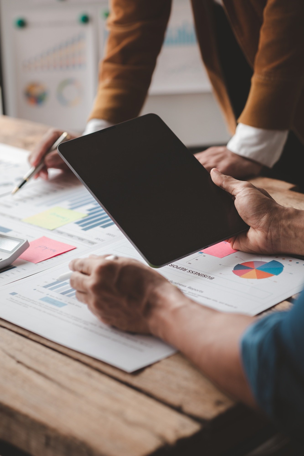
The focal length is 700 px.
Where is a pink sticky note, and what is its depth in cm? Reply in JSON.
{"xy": [45, 250], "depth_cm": 96.6}
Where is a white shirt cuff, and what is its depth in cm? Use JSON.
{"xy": [258, 144], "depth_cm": 122.3}
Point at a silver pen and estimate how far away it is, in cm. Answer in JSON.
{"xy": [41, 163], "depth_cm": 125.9}
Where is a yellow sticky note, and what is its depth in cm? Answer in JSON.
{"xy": [54, 218], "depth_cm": 107.5}
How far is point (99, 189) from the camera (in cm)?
91.5
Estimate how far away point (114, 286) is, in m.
0.785
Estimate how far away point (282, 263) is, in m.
0.903
